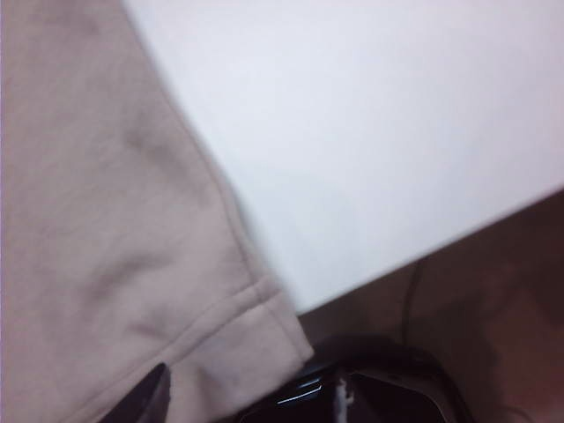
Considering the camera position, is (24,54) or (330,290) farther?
(24,54)

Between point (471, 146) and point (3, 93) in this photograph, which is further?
point (3, 93)

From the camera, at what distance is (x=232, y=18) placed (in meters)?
0.125

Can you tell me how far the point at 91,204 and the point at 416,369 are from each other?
769 mm

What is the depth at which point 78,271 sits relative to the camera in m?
0.145

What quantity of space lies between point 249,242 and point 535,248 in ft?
2.346

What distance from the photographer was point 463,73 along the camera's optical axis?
10.3 cm

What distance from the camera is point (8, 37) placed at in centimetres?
15.6

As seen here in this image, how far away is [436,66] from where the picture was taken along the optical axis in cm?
10.5

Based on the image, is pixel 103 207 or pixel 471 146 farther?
pixel 103 207

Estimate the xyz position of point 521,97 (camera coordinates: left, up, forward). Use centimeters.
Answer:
(-5.8, 2.8, 10.0)

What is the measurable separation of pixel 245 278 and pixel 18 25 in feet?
0.440

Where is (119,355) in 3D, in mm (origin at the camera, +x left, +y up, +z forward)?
(58, -50, 138)

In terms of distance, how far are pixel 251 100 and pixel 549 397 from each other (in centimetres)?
83.9

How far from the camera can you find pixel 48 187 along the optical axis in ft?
0.497

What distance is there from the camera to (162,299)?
13.1 cm

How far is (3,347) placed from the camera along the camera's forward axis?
161 millimetres

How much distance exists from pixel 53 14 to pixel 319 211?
12.6cm

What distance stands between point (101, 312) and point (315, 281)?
0.079 metres

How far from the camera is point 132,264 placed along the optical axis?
0.453 ft

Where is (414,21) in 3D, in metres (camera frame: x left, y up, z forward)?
(-0.034, 0.050, 0.107)
